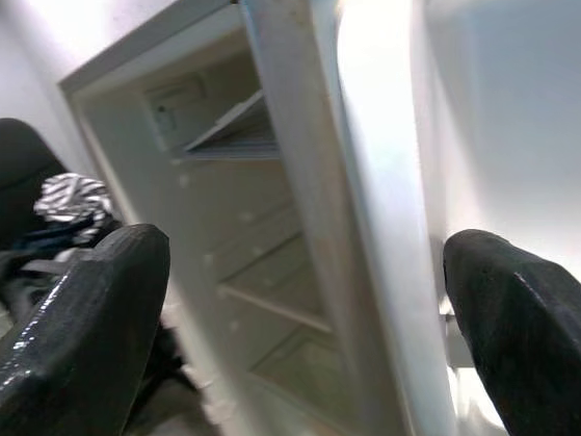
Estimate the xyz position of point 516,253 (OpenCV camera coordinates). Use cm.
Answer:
(4.3, 0.7, 8.1)

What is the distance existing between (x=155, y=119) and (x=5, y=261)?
2.168 ft

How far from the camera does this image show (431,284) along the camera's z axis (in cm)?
11.1

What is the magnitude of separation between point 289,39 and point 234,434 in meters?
0.702

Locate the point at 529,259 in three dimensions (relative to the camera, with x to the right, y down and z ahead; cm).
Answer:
(4.3, 0.8, 7.6)

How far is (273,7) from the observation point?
0.154 m

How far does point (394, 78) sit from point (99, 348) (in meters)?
0.093

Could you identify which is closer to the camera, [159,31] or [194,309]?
[159,31]

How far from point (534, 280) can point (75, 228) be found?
1232mm

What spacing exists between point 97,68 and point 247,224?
0.308 meters

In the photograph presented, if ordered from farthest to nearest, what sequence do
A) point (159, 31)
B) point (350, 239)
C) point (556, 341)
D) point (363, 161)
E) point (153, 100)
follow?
point (153, 100) > point (159, 31) > point (350, 239) > point (363, 161) > point (556, 341)

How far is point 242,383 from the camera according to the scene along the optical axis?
0.695 meters

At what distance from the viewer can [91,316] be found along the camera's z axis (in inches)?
2.40

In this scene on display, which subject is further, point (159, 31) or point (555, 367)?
point (159, 31)

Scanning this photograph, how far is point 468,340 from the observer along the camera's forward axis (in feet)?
0.301

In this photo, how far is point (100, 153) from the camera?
53.0cm

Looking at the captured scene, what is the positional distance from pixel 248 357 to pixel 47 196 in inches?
33.34

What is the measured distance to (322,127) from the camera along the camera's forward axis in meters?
0.163

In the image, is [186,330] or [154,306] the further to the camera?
[186,330]

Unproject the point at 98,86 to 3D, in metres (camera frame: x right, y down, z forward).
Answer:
(-0.231, -0.157, 0.491)

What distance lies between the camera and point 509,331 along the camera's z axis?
0.075 metres

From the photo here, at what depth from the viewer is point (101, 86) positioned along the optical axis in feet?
1.599

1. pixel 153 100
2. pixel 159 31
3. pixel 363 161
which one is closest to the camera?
pixel 363 161
